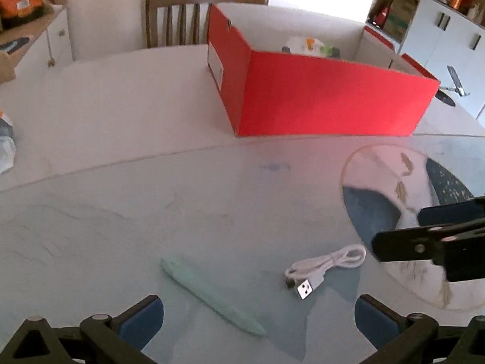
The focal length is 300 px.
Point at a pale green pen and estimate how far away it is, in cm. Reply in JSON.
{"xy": [213, 298], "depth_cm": 21.6}
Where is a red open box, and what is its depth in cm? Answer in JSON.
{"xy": [322, 96], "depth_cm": 30.7}
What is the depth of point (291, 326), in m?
0.215
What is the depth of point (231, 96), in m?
0.323
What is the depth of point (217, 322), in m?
0.209
